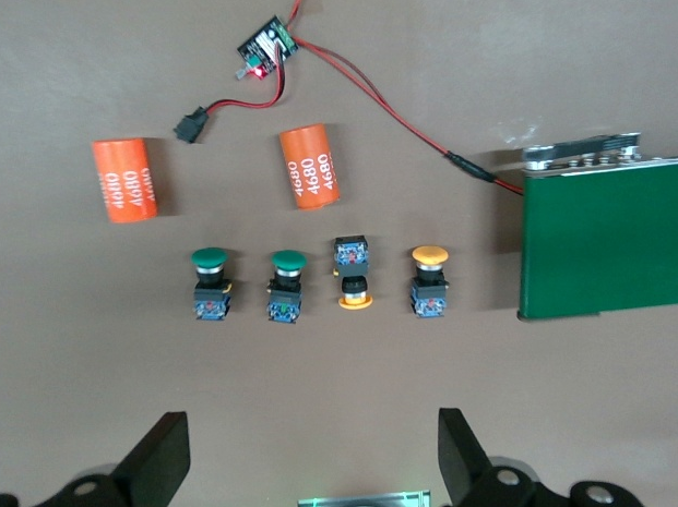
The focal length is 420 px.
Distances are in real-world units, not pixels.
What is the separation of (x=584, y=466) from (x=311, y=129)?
1.975 ft

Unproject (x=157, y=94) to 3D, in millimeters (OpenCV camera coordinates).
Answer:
(-183, -161, 430)

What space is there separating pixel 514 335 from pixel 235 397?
1.208ft

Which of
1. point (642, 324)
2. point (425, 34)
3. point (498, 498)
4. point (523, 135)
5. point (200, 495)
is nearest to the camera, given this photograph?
point (498, 498)

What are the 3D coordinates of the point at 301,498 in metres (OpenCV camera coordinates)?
(-0.055, 0.363, 0.615)

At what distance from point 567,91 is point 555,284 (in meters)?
0.197

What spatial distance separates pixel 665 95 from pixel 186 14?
485 millimetres

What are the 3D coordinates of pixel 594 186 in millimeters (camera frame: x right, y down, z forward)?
(239, -62, 392)

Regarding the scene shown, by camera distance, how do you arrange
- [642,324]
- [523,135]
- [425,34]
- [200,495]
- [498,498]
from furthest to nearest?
[200,495], [642,324], [523,135], [425,34], [498,498]

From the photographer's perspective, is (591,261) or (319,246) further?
(319,246)

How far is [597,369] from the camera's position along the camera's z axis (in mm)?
541

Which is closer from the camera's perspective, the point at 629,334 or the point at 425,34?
the point at 425,34

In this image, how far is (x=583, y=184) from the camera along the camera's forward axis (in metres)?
0.392

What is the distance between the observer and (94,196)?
46.5 centimetres

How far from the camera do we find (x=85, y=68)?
421 millimetres

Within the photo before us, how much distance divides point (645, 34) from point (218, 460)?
2.339 feet

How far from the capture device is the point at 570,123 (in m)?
0.438

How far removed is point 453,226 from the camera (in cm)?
47.7

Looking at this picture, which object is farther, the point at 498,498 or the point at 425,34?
the point at 425,34

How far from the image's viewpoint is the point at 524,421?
0.569 meters

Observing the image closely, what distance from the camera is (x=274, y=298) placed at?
475 mm

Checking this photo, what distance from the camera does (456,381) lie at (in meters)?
0.546

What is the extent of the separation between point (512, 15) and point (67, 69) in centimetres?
43.9
